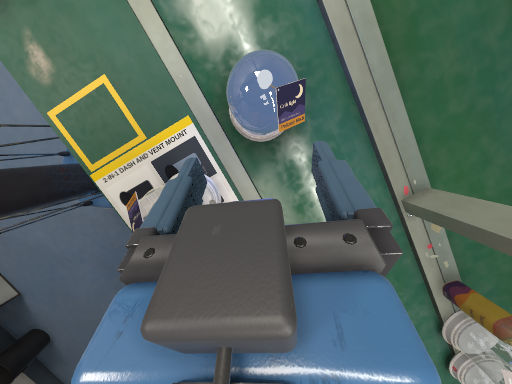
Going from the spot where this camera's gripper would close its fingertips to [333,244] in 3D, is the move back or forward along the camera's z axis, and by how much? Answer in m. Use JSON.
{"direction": "back", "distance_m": 0.091}

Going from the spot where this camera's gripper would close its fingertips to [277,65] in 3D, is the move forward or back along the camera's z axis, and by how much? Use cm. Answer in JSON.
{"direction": "forward", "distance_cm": 13.4}

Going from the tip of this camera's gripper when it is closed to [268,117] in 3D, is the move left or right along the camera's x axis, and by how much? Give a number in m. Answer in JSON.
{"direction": "right", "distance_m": 0.022}

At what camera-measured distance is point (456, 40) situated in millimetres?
441

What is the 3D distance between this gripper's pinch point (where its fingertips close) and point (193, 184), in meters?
0.054

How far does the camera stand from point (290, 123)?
13.09 inches

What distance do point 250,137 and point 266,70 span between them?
22.0cm

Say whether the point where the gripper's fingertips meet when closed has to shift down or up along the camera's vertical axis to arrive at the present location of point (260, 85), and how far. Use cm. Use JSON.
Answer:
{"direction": "up", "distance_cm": 13.6}

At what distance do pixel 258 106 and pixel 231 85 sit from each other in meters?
0.062

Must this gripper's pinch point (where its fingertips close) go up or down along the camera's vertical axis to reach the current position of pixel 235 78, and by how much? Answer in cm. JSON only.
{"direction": "up", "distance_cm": 16.6}

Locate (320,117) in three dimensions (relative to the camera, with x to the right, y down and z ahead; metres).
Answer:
(0.171, -0.198, 0.480)

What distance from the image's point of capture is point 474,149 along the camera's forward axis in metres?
0.501

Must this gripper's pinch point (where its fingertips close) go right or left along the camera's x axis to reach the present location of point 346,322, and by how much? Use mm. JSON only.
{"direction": "right", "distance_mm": 24}

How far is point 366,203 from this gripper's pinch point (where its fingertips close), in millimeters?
92

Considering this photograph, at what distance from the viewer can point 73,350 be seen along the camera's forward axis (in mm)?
1623

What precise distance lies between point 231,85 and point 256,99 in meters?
0.055

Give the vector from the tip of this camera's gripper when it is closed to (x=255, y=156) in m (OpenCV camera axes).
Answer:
(-0.001, -0.074, 0.347)

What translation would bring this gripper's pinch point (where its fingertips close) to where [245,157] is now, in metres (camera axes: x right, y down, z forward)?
(-0.029, -0.072, 0.347)

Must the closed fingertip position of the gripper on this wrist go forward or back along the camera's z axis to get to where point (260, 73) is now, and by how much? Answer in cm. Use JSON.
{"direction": "forward", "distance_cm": 10.6}

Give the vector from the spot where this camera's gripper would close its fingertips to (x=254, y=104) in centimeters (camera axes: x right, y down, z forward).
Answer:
(-0.2, -12.2, 14.6)
